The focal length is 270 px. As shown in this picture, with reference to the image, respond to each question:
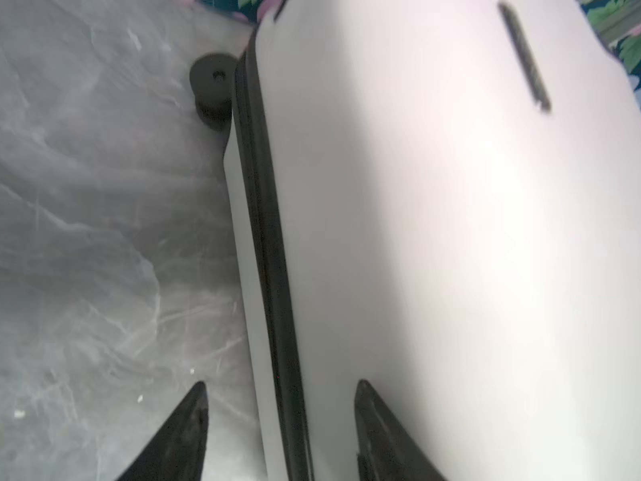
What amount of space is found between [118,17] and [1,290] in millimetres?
275

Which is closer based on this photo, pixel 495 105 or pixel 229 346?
pixel 495 105

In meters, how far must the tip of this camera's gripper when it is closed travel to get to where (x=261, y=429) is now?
0.162

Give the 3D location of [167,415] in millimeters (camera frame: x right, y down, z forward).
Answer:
(-119, 127, 193)

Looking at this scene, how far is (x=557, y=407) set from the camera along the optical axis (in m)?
0.099

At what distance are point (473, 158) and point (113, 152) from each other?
0.273 meters

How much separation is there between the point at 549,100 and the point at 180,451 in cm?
19.3

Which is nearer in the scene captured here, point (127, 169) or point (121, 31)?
point (127, 169)

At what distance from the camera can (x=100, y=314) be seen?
0.186 m

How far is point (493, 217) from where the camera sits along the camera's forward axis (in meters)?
0.105

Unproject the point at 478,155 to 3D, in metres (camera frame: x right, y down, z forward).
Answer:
(0.057, -0.029, 0.108)

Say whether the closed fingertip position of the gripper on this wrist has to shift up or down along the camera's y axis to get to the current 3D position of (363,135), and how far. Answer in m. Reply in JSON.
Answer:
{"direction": "up", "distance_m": 0.087}

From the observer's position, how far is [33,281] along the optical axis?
16.8cm

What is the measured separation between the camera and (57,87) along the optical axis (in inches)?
8.29

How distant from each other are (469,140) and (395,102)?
31 millimetres

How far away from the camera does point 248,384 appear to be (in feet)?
0.763

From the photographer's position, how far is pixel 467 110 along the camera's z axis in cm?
11.1

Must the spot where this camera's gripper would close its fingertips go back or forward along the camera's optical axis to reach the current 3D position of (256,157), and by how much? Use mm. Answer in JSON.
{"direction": "forward", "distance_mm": 62}

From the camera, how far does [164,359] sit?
7.93 inches

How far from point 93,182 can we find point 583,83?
334mm

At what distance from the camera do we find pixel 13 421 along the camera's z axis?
0.146 m

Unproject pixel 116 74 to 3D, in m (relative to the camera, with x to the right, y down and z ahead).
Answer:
(-0.202, -0.154, 0.242)

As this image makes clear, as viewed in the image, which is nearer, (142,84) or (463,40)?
(463,40)

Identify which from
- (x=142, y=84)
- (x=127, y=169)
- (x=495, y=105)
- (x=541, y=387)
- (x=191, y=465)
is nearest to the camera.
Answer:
(x=191, y=465)

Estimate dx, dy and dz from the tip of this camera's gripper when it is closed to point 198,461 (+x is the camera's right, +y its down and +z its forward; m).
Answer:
(-0.024, 0.012, -0.015)

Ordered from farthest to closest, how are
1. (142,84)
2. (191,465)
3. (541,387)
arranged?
1. (142,84)
2. (541,387)
3. (191,465)

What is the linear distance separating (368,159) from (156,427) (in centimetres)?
23.0
